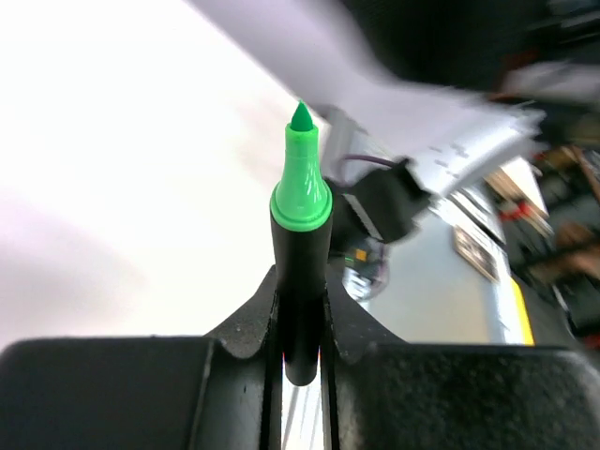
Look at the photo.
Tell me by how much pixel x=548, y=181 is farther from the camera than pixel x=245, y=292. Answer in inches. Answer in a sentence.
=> Behind pixel x=245, y=292, at a greater camera distance, sits pixel x=548, y=181, by 146.2 inches.
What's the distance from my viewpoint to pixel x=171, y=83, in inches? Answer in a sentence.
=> The depth of pixel x=171, y=83 is 17.7 inches.
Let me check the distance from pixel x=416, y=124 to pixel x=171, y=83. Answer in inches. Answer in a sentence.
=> The distance from pixel x=416, y=124 to pixel x=171, y=83 is 17.8 inches.
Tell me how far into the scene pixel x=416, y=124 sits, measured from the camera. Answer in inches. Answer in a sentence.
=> Pixel x=416, y=124 lies at roughly 27.5 inches from the camera.
